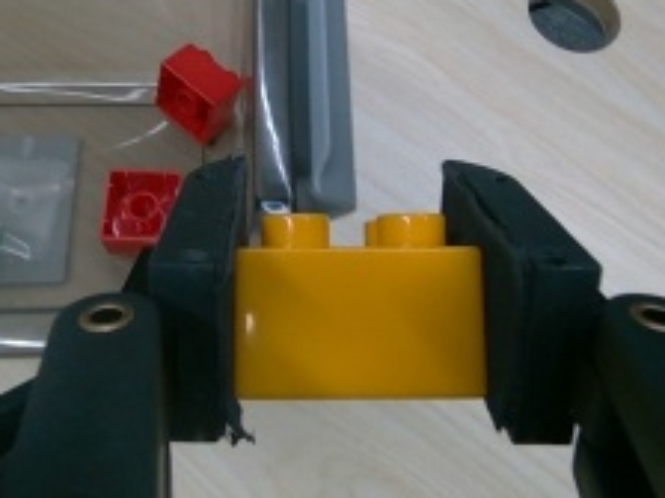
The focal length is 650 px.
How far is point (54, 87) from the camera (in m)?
0.317
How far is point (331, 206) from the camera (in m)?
0.166
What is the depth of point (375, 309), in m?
0.086
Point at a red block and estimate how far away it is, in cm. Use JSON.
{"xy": [197, 90], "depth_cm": 28.5}
